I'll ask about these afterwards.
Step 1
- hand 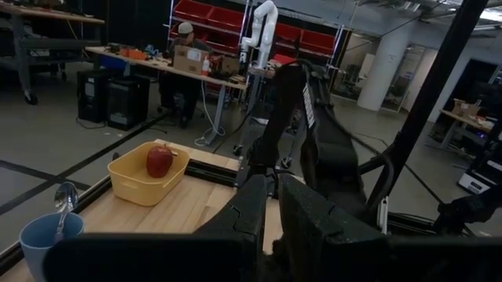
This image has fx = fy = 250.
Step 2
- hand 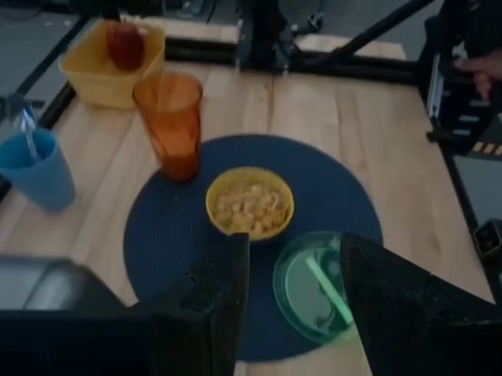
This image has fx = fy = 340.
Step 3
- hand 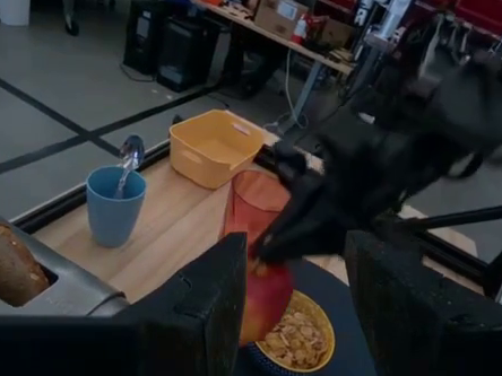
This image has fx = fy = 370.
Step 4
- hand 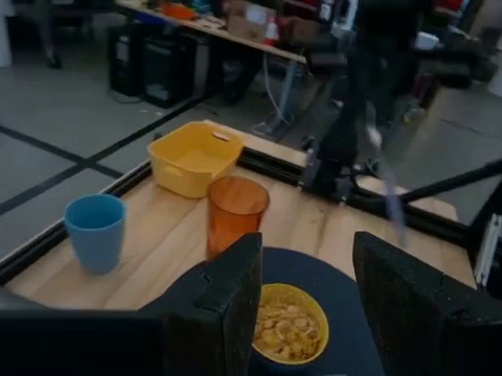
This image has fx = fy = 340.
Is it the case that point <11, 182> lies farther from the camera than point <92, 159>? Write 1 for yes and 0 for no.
0
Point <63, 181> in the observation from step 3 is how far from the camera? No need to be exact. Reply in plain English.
Estimated at 1.9 m.
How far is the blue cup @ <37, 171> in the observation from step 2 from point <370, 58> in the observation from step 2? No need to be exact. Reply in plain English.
Straight line: 0.7 m.
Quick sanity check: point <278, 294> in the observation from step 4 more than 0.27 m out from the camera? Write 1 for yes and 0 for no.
1
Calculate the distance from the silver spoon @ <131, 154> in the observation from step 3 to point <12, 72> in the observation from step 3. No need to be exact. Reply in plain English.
2.7 m
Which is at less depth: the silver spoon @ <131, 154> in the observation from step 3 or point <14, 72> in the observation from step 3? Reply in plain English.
the silver spoon @ <131, 154> in the observation from step 3
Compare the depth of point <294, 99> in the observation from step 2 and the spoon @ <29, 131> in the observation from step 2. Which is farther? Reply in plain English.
Point <294, 99> in the observation from step 2 is the farther one.
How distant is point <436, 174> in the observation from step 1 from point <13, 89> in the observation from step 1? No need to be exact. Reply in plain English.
My estimate is 6.0 m.
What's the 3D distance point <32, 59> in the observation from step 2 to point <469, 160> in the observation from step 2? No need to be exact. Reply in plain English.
2.8 m
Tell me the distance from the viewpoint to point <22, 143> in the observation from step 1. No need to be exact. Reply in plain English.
Point <22, 143> in the observation from step 1 sits about 2.3 m away.
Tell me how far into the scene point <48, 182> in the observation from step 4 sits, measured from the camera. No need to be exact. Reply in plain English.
It's 2.0 m away.
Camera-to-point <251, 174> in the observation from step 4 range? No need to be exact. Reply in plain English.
That's 0.8 m.
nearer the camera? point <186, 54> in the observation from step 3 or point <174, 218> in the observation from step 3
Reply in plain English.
It looks like point <174, 218> in the observation from step 3 is nearer.
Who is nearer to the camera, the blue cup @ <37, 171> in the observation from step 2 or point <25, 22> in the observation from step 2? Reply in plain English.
The blue cup @ <37, 171> in the observation from step 2 is closer.
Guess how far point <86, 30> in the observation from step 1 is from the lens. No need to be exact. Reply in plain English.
3.8 m from the camera.
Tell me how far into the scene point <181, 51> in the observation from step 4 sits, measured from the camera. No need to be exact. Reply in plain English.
3.1 m.
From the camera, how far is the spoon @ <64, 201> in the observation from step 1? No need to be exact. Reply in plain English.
Roughly 0.4 m from the viewpoint.
